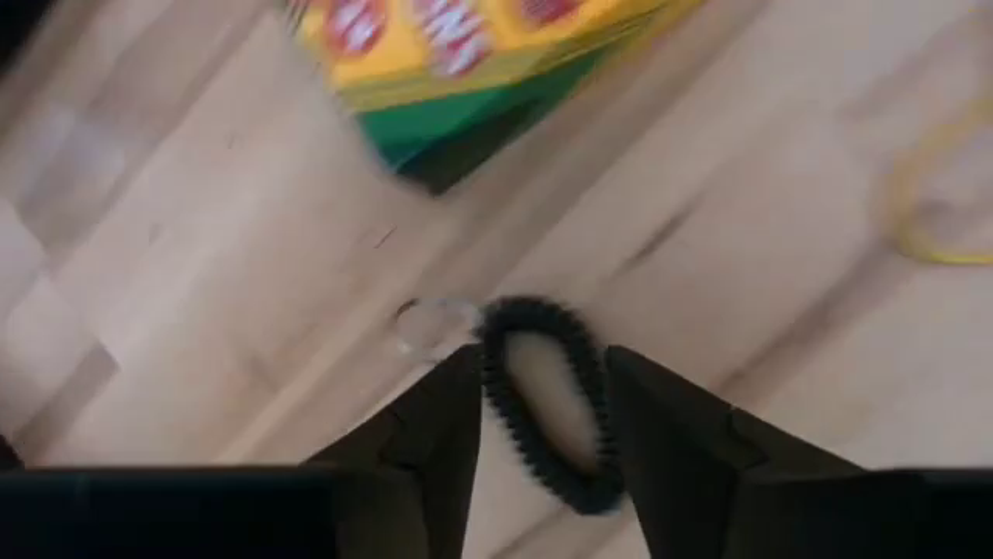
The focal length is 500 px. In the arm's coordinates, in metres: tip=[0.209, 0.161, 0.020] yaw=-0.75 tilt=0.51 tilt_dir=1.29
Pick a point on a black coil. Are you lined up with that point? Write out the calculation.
Black coil: at (515, 315)
Going straight down, the gripper lands at: (562, 364)
Gap right in the picture: about -0.012 m
Gap up in the picture: about 0.012 m
Picture right, in the arm's axes = (cos(yaw), sin(yaw)) = (cos(-0.75), sin(-0.75)) = (0.732, -0.682)
Picture up, in the arm's axes = (-sin(yaw), cos(yaw)) = (0.682, 0.732)
Move = gap right * picture right + gap up * picture up = -0.012 * (0.732, -0.682) + 0.012 * (0.682, 0.732) = (-0.001, 0.017) m
New position = tip + move = (0.209, 0.161) + (-0.001, 0.017) = (0.208, 0.178) m
Distance to move = sqrt((-0.001)^2 + 0.017^2) = 0.017 m
Lined up (within 0.02 m)? 0.017 < 0.02, so yes
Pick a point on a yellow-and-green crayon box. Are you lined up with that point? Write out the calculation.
Yellow-and-green crayon box: at (450, 69)
Going straight down, the gripper lands at: (562, 364)
Gap right in the picture: about -0.020 m
Gap up in the picture: about 0.066 m
Picture right, in the arm's axes = (cos(yaw), sin(yaw)) = (cos(-0.75), sin(-0.75)) = (0.732, -0.682)
Picture up, in the arm's axes = (-sin(yaw), cos(yaw)) = (0.682, 0.732)
Move = gap right * picture right + gap up * picture up = -0.020 * (0.732, -0.682) + 0.066 * (0.682, 0.732) = (0.030, 0.062) m
New position = tip + move = (0.209, 0.161) + (0.030, 0.062) = (0.239, 0.223) m
Distance to move = sqrt(0.030^2 + 0.062^2) = 0.069 m
Lined up (within 0.02 m)? 0.069 >= 0.02, so no
